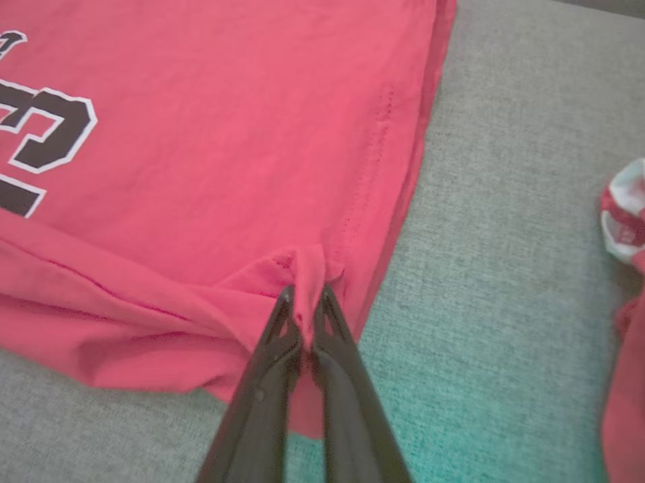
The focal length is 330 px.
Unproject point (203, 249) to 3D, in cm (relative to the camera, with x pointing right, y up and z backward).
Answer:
(-4.5, -0.3, -12.3)

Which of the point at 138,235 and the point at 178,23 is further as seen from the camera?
the point at 178,23

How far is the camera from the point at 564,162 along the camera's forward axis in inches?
5.64

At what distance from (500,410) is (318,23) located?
0.195m

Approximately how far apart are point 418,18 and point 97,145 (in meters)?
0.166

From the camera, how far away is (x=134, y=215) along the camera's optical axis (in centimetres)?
12.9

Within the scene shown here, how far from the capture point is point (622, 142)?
0.149m

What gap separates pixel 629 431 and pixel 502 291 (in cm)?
5.2

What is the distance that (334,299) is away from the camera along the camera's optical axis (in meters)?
0.094

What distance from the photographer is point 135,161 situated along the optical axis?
0.138 meters

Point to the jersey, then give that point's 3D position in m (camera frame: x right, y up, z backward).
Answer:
(207, 168), at (-0.048, 0.030, -0.138)

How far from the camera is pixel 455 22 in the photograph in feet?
0.612

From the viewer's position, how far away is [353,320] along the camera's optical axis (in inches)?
4.41

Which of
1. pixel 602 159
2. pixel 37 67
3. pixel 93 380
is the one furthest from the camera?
pixel 37 67

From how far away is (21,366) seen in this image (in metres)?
0.112

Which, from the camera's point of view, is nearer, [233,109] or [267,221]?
[267,221]

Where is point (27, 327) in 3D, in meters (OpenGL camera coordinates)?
(-0.105, -0.030, -0.108)

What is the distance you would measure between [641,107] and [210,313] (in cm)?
21.0
